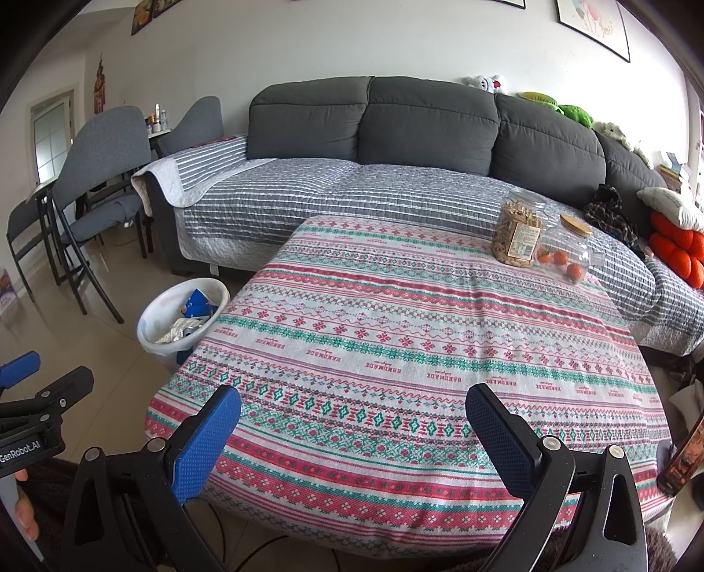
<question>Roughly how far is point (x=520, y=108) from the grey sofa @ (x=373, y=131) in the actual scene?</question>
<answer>66.7 cm</answer>
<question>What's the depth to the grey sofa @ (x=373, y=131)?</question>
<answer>93.4 cm</answer>
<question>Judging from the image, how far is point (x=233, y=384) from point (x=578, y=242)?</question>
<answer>65.1 cm</answer>
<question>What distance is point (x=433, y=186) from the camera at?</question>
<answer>69.1 cm</answer>
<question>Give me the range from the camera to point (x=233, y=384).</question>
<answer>27.4 cm</answer>
